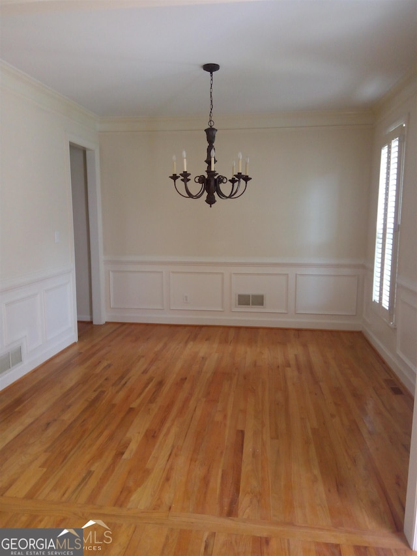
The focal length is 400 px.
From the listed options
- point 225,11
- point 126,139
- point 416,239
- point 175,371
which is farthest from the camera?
point 126,139

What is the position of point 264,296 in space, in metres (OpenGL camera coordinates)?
(0.76, -0.26, -5.52)

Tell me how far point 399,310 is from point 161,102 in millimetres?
3374

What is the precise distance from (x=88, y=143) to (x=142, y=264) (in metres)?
1.71

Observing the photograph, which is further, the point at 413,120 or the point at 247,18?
the point at 413,120

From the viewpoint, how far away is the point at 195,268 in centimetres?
557

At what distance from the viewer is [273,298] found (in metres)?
5.50

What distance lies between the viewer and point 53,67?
3.54m

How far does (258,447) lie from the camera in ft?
8.93

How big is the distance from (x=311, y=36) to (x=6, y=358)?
361 cm

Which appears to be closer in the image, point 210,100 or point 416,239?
point 416,239

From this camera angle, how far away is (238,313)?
221 inches

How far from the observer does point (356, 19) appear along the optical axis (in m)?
2.63

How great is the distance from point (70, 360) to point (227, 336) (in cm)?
194

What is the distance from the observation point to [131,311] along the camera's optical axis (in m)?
5.79

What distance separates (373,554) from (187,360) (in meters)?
2.69

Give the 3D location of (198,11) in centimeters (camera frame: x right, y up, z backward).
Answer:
(-6, 166, -251)

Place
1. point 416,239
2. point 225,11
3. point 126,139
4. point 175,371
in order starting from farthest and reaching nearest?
point 126,139
point 175,371
point 416,239
point 225,11

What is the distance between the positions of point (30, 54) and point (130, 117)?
211cm

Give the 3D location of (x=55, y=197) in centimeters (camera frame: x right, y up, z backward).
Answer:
(-166, 87, -436)

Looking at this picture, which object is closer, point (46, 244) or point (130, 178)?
point (46, 244)

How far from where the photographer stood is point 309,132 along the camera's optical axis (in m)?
5.15

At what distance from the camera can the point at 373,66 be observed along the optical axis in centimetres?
349
